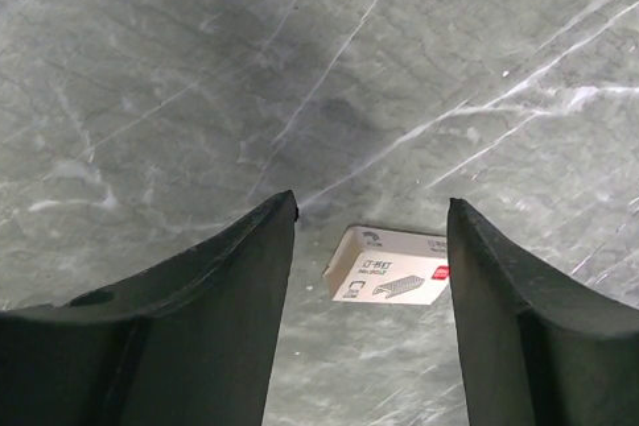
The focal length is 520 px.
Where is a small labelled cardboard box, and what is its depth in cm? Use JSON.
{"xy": [380, 265], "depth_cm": 21.5}
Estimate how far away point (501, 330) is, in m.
0.078
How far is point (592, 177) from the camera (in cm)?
27.0
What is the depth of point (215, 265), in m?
0.090
